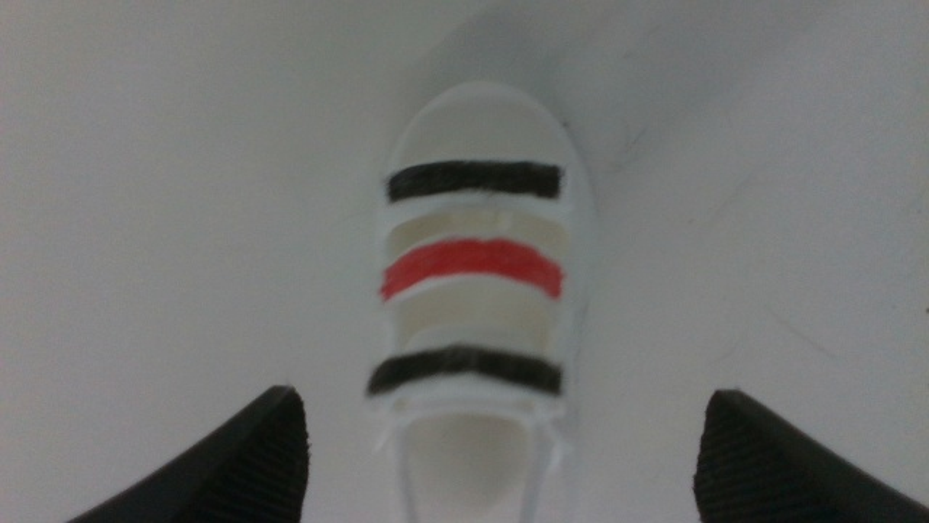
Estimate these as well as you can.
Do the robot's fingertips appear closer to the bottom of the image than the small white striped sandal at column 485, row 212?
yes
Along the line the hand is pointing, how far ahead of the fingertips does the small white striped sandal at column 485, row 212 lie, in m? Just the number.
0.050
